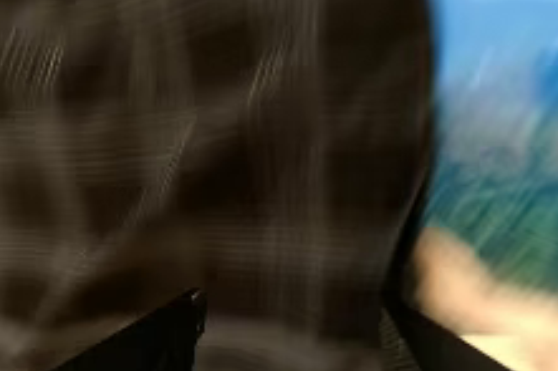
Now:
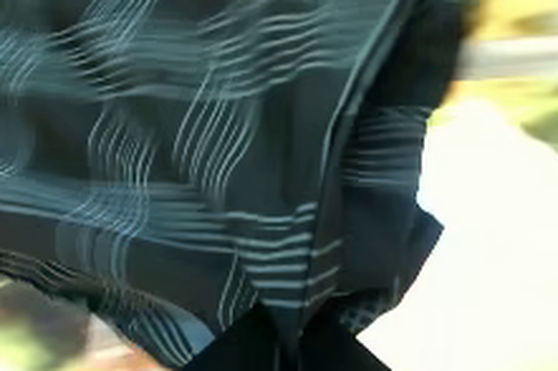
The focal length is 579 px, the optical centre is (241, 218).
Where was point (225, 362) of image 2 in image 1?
on the gripper
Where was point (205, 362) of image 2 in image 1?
on the gripper
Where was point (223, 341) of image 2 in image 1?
on the gripper
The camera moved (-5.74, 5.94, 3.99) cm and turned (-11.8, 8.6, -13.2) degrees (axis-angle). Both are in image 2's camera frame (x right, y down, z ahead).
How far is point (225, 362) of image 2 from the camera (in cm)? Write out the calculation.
Same point in image 1: it moves with the camera, so can't triangulate
Depth by eye ≈ 11.4 cm
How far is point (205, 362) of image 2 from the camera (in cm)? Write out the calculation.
Same point in image 1: it moves with the camera, so can't triangulate
Depth by eye ≈ 11.8 cm
